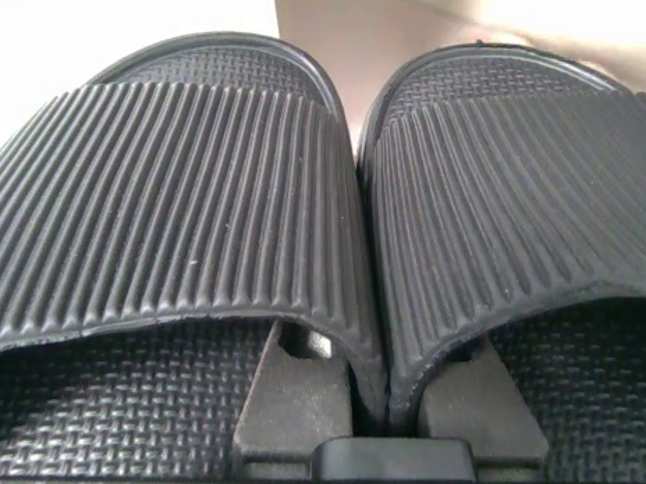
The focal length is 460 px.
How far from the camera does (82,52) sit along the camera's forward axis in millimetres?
443

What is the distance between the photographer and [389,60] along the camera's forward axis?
50.1cm

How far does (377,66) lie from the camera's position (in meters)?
0.50

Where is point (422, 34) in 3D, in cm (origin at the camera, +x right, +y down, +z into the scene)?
(11.2, -23.6, 51.6)

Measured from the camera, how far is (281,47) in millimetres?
138

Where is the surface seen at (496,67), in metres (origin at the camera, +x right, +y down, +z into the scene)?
(0.050, -0.051, 0.131)

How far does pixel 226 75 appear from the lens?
12.7 cm

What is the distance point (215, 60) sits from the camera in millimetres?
133

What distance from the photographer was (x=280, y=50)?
0.454 feet

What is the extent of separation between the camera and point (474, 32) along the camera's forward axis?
517 mm

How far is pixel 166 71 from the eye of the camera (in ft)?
0.42

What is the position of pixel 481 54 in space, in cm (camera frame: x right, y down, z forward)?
(4.7, -5.6, 13.6)
